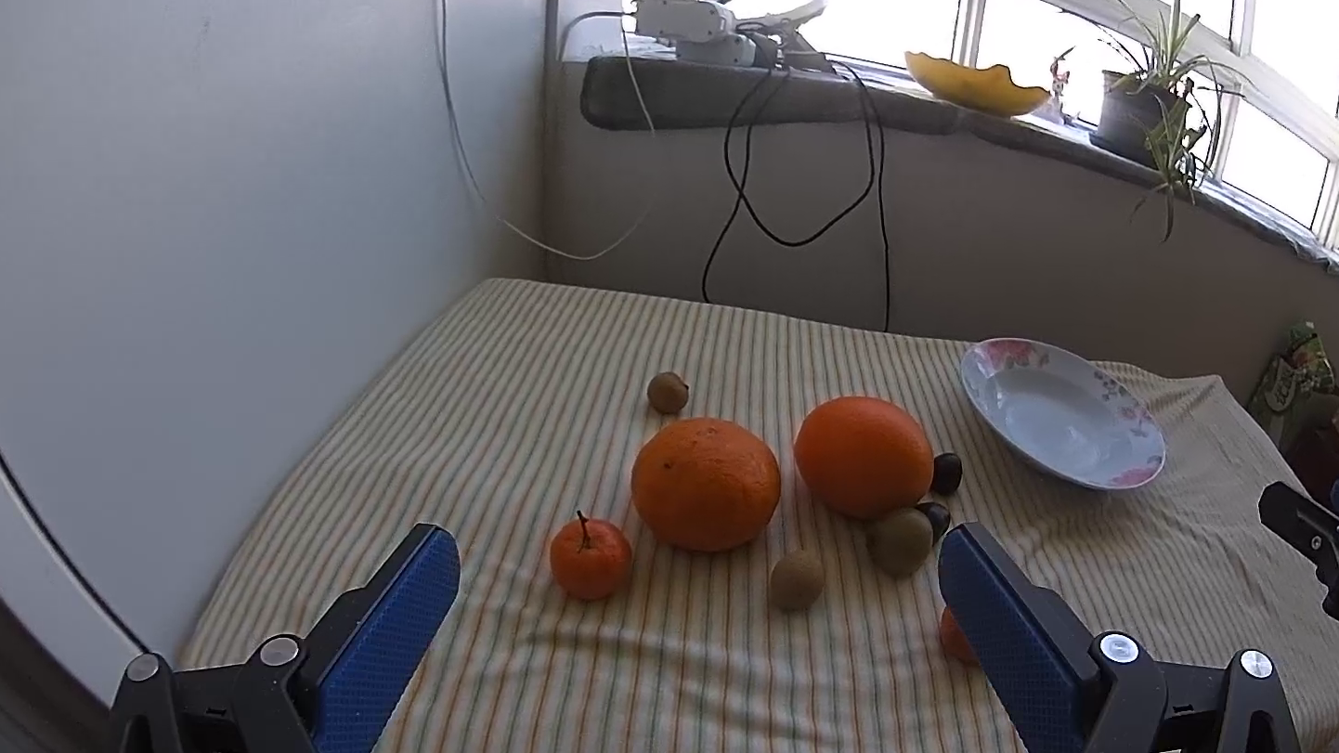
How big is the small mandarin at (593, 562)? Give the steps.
True size: about 3.7 cm
Opposite edges: (563, 527), (619, 591)
Size in pixels = sqrt((619 - 563)^2 + (591 - 527)^2) = 85 px
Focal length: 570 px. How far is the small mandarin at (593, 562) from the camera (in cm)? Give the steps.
Distance from the camera = focal length * true size / size in pixels = 570 * 3.7 / 85 = 24.8 cm
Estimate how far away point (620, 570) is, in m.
0.24
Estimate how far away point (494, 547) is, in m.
0.26
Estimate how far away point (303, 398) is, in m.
0.29
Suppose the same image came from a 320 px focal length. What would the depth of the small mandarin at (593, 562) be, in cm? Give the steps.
Distance from the camera = focal length * true size / size in pixels = 320 * 3.7 / 85 = 13.9 cm
